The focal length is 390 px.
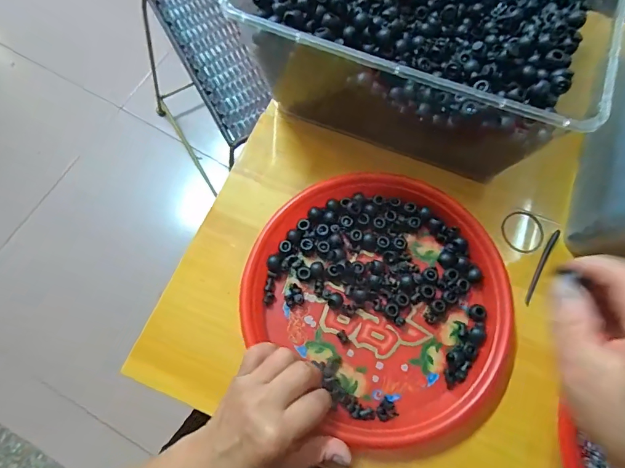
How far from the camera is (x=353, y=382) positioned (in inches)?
13.71

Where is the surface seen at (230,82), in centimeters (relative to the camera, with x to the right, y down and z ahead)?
(-14.1, -26.2, 67.9)

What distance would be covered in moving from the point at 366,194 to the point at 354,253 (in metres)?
0.061

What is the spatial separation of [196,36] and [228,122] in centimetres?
19.4

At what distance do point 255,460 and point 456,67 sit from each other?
347 millimetres

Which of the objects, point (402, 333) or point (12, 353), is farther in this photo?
point (12, 353)

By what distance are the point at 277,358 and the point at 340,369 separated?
0.233 feet

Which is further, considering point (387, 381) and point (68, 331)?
point (68, 331)

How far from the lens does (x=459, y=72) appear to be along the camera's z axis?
331 mm

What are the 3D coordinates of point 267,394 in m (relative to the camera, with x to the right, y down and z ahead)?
(-0.033, 0.119, 0.289)

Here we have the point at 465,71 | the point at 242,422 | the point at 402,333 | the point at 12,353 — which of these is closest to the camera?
the point at 242,422

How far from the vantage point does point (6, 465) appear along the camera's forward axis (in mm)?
793

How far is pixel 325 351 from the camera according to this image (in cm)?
35.6

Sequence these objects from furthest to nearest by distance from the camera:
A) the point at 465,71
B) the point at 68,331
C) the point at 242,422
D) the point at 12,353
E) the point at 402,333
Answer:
the point at 68,331 > the point at 12,353 > the point at 402,333 > the point at 465,71 > the point at 242,422

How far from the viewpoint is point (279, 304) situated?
374 mm

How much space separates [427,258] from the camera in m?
0.381

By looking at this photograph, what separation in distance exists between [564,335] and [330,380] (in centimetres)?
19.8

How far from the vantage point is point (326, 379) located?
0.346 meters

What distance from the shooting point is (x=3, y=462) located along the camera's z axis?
79.6cm

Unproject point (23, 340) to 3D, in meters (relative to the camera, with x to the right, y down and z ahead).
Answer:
(-0.827, 0.307, 1.147)

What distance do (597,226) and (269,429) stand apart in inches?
12.55

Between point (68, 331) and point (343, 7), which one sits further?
point (68, 331)

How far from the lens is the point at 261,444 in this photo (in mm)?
269
